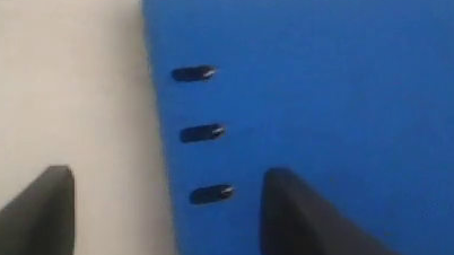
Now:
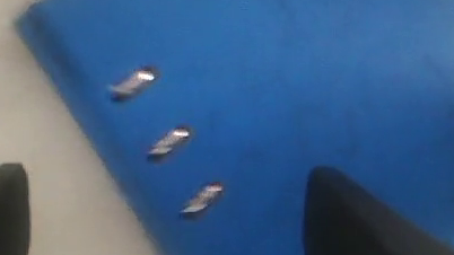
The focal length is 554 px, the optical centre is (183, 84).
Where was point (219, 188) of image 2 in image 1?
moved
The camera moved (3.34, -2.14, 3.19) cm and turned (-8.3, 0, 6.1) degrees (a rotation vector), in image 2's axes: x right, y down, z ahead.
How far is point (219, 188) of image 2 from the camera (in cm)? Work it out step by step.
Same point in image 1: it moved, so can't triangulate
Depth ~ 17.1 cm
